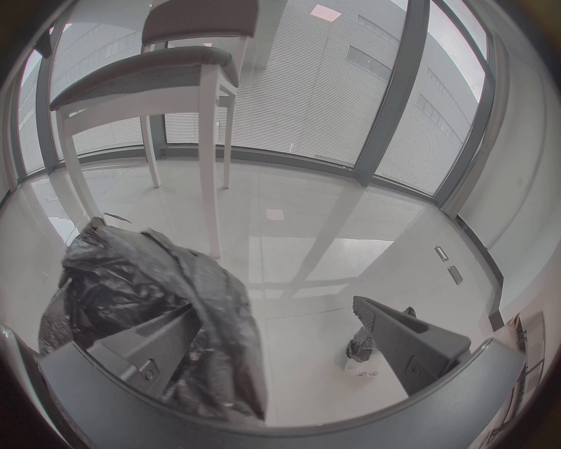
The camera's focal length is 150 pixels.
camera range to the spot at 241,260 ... 0.419 m
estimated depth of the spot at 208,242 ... 0.436 m
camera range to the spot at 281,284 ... 0.390 m
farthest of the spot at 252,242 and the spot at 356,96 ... the spot at 356,96
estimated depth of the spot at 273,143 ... 0.946 m
